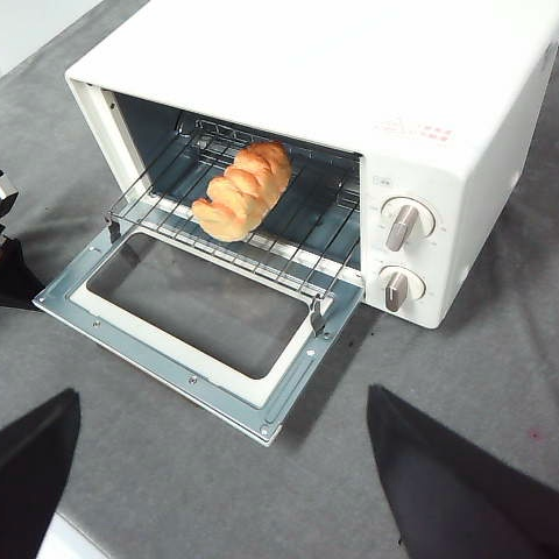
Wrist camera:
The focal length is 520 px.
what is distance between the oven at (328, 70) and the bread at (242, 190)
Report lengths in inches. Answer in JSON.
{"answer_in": 4.6}
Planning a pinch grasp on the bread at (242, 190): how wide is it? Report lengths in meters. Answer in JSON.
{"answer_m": 0.053}
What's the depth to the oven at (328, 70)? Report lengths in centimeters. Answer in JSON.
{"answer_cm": 39.6}
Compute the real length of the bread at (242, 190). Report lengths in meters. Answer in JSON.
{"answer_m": 0.106}
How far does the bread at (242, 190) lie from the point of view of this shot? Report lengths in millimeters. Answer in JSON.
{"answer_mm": 451}
